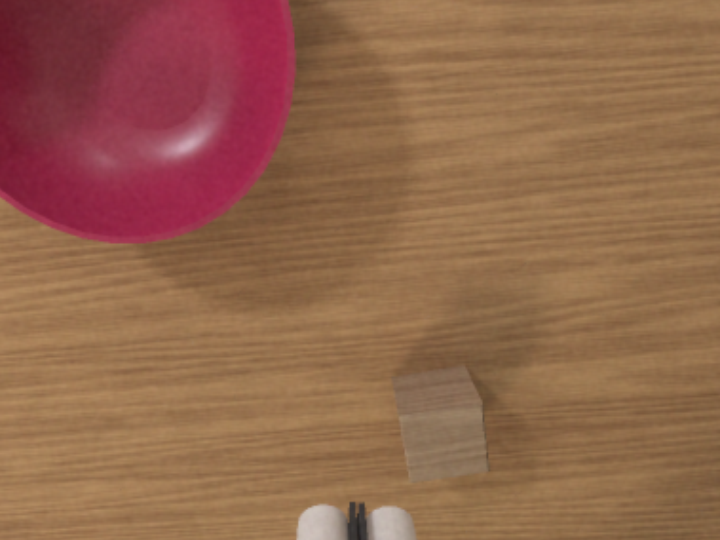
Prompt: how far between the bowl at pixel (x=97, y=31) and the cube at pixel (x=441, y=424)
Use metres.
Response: 0.259 m.

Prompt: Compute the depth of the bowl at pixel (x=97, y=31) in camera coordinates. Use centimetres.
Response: 24.4 cm.

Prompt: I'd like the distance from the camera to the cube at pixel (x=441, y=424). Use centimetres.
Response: 26.7 cm.

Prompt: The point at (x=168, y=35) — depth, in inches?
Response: 9.7 in.

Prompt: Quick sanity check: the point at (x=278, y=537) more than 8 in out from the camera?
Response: Yes.

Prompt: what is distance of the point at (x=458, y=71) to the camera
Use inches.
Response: 10.2 in.

